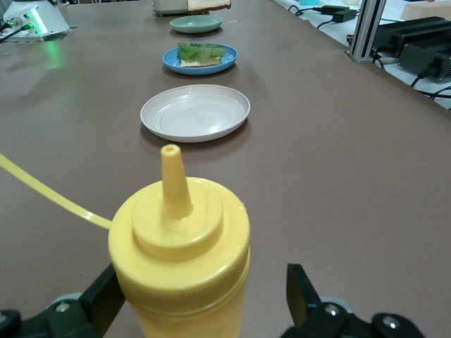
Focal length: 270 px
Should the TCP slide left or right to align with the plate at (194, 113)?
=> Left!
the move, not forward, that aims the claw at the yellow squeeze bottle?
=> 0.008 m left and 0.041 m up in the gripper's own frame.
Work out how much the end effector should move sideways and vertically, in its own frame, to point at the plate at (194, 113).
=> Aligning the claw with the plate at (194, 113) in the tool frame takes 0.047 m left and 0.126 m up.
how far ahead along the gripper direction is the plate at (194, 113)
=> That'd be 0.372 m.
